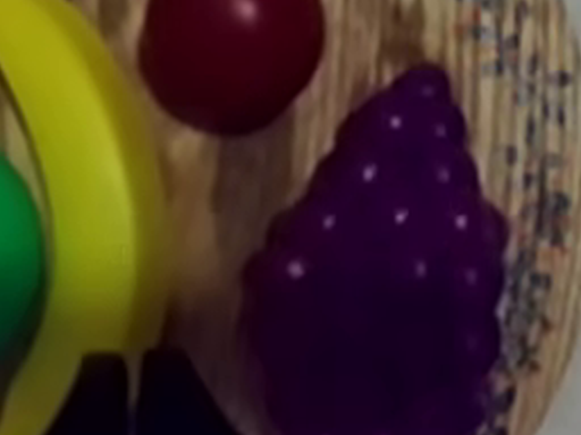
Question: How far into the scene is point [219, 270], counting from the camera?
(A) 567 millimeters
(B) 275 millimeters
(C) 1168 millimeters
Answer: (B)

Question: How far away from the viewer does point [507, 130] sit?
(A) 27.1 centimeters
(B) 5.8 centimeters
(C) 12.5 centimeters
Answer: (A)

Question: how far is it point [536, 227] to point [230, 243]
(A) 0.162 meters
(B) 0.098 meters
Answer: (B)

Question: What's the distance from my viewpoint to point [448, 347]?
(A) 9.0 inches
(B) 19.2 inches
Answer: (A)

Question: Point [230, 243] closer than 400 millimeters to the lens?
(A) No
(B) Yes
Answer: (B)

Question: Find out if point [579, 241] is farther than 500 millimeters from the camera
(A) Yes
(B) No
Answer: (B)

